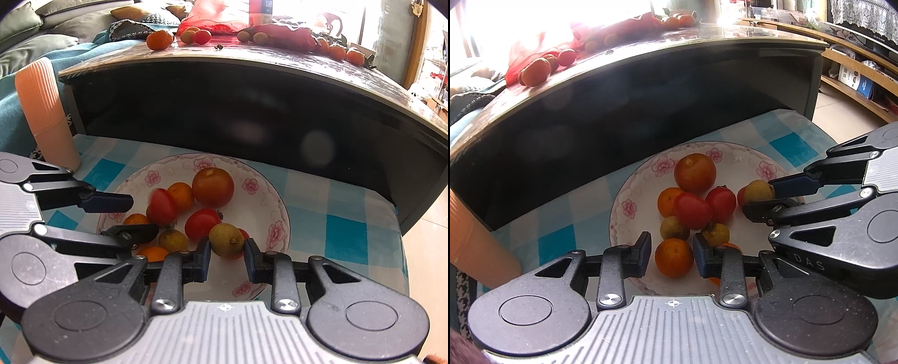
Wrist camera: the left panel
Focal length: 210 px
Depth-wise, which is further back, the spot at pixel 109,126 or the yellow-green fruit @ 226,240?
Comparing the yellow-green fruit @ 226,240 and the spot at pixel 109,126, the more distant object is the spot at pixel 109,126.
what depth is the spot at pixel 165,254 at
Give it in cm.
The estimated depth of the spot at pixel 165,254 from the camera is 16.0 cm.
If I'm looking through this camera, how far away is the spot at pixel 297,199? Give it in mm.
In camera coordinates, the spot at pixel 297,199 has a depth of 236 mm.
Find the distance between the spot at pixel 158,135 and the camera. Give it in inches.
From the viewpoint of this photo, the spot at pixel 158,135 is 11.3 in away.
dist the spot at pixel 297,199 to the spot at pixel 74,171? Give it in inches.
As the crow flies, the spot at pixel 297,199 to the spot at pixel 74,171 is 12.9 in.
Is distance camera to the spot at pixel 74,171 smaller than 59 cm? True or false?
true
